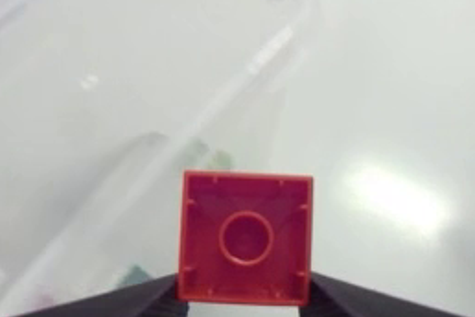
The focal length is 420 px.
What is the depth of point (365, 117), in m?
0.371
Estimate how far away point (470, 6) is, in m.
0.464
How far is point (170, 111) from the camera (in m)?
0.380
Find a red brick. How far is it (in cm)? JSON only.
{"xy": [245, 240], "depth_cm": 10.3}
